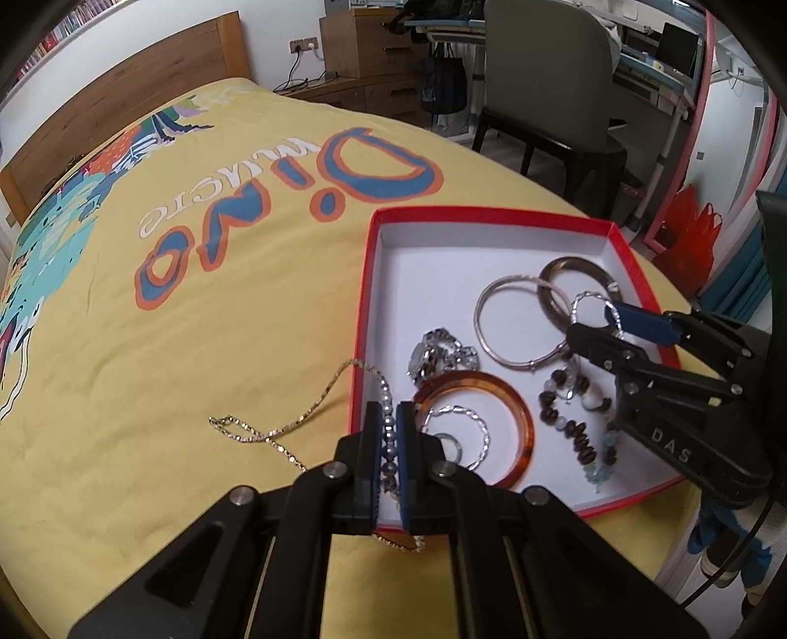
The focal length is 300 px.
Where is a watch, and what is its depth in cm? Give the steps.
Location: (438, 353)
Opposite edges: (409, 362), (467, 346)
Size in the image = sqrt((467 - 409)^2 + (362 - 346)^2) = 60 px
Real size ≈ 3.7 cm
Distance from the camera = focal length * real size / size in the image = 300 * 3.7 / 60 = 18.5 cm
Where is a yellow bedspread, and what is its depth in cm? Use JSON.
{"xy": [184, 280], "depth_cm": 22.8}
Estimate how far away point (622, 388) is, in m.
0.092
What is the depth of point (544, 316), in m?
0.191
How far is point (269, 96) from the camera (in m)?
0.753
